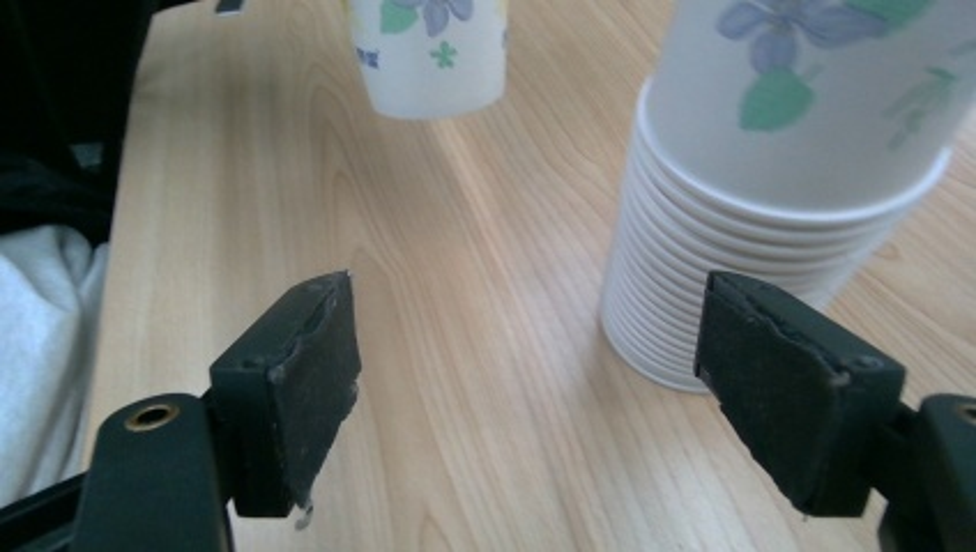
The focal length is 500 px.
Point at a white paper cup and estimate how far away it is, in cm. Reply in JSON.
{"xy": [429, 42], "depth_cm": 16.4}
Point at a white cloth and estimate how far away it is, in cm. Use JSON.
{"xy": [51, 267], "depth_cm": 25.0}
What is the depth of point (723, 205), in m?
0.116
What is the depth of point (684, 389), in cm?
18.8
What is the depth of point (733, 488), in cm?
17.1
